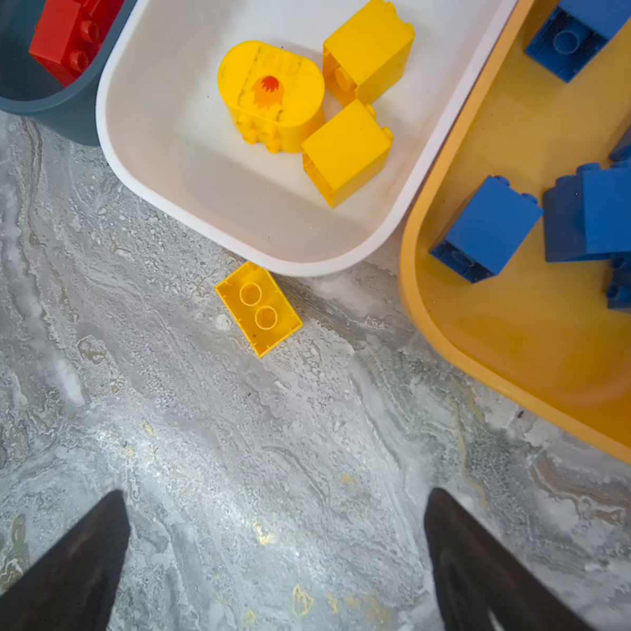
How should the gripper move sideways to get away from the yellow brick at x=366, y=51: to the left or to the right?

left

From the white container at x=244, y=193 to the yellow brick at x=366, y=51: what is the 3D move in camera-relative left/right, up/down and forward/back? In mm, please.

right 70; up 62; back 38

